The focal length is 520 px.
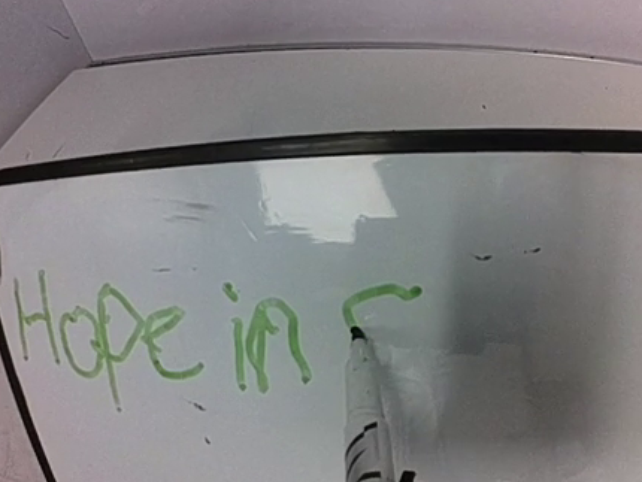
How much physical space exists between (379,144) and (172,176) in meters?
0.057

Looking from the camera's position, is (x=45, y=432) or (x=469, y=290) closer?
(x=469, y=290)

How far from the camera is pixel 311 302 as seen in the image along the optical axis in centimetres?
13.8

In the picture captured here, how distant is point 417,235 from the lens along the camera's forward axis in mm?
126

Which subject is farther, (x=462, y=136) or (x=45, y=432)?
(x=45, y=432)

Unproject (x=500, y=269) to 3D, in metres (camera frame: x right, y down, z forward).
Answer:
(0.045, 0.007, 0.124)

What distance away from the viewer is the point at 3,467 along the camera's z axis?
1.014 ft

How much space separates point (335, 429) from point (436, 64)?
43.5 centimetres

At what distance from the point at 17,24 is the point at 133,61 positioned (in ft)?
0.676

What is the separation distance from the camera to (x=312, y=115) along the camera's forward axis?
1.581ft

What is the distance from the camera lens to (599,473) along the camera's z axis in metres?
0.132

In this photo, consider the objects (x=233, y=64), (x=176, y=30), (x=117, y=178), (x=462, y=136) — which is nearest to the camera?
(x=462, y=136)

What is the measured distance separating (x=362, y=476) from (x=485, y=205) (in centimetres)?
6.9

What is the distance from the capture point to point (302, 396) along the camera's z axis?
0.481 ft

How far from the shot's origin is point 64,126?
2.046ft

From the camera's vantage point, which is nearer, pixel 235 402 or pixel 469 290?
pixel 469 290

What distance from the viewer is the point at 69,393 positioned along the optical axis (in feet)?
0.554

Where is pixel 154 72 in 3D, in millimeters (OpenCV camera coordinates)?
(-227, -226, 647)

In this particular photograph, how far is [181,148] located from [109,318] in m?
0.060

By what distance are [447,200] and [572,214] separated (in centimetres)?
3.2

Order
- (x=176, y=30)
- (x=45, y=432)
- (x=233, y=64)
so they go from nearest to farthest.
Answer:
1. (x=45, y=432)
2. (x=233, y=64)
3. (x=176, y=30)

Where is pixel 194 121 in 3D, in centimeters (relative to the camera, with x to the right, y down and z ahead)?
(-13.6, -12.7, 53.3)

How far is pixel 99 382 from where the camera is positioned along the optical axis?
0.163 metres
